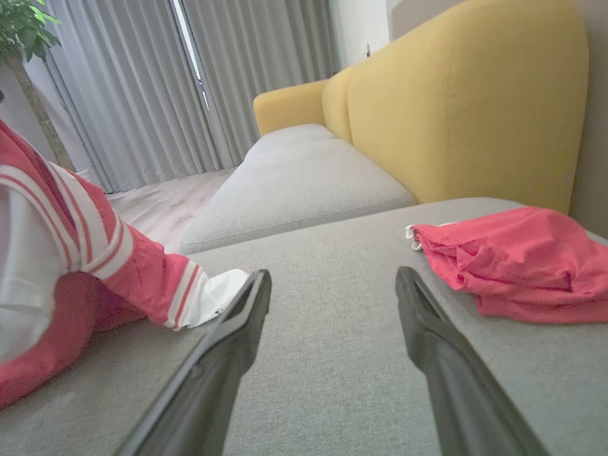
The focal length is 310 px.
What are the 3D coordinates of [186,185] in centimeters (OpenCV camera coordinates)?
(-118.2, -42.1, 329.2)

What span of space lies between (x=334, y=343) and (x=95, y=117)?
4.308m

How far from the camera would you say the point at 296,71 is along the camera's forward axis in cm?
353.6

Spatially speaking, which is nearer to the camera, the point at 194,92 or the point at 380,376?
the point at 380,376

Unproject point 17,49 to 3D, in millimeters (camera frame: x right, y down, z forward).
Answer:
(-2436, -1522, 2809)

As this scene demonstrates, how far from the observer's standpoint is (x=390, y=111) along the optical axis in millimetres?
862

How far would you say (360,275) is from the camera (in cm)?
33.1

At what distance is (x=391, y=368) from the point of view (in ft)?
0.712

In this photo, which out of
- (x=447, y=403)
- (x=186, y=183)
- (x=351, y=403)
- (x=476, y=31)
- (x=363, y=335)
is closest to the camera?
(x=447, y=403)

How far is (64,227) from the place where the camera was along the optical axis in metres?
0.242

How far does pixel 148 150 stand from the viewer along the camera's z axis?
3.789 metres

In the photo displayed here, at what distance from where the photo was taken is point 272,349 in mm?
257

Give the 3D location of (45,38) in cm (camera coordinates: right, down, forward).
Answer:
(-212.5, -155.4, 272.8)

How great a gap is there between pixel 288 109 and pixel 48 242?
2.761 meters

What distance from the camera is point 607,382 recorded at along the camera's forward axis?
0.569 feet

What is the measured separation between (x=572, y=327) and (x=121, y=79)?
168.26 inches

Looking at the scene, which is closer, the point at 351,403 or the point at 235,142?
the point at 351,403

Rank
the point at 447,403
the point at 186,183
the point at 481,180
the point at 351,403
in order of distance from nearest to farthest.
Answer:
the point at 447,403 → the point at 351,403 → the point at 481,180 → the point at 186,183

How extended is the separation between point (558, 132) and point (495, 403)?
2.367ft

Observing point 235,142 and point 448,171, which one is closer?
point 448,171

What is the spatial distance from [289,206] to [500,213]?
1.511 ft

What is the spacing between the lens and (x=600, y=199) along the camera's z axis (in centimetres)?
57.9

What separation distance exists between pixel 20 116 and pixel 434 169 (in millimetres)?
3766
